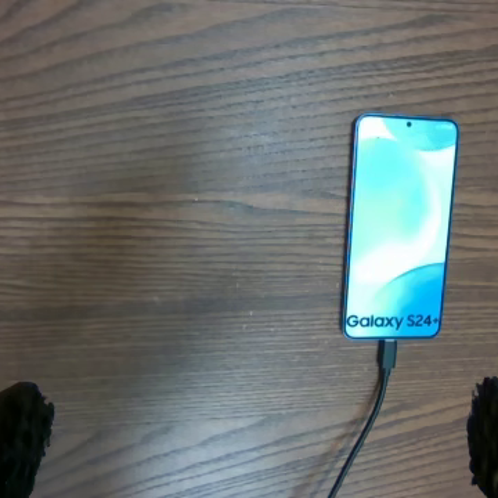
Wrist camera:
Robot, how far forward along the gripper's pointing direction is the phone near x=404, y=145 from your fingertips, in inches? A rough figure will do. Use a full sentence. The fingertips would draw even with the phone near x=404, y=145 after a forward move of 9 inches.
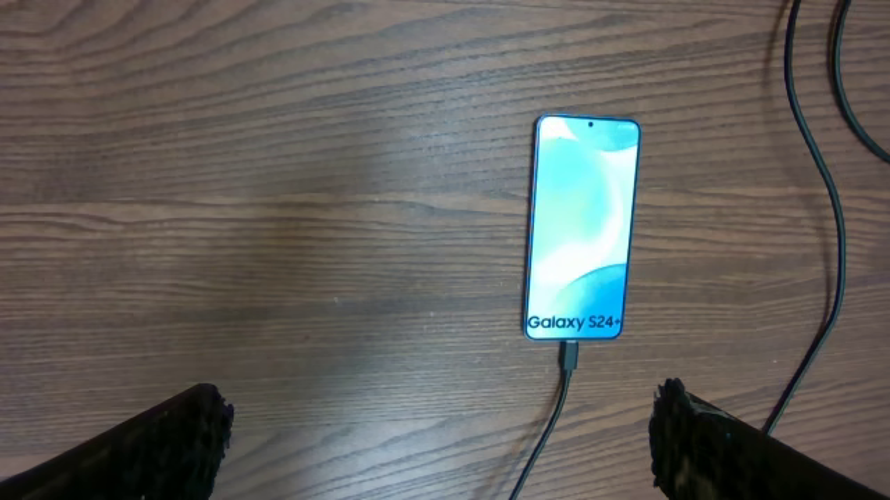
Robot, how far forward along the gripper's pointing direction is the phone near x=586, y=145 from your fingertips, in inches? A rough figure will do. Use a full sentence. The fingertips would draw even with the phone near x=586, y=145 after a forward move of 9 inches.
